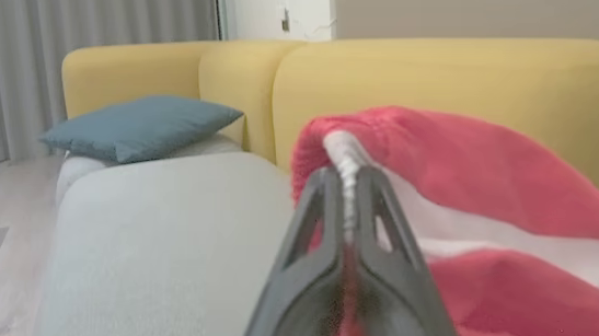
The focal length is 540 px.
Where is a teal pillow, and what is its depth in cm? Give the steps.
Position in the image: (144, 128)
Edge pixels: (63, 149), (229, 108)
Apparent span = sqrt((229 - 63)**2 + (149 - 108)**2) = 171 px
Physical span ~ 52.3 cm
Depth = focal length * physical span / apparent span = 540 * 52.3 / 171 = 165.2 cm
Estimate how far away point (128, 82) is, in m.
2.612
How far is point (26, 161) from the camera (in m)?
3.197
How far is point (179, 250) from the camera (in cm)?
85.8
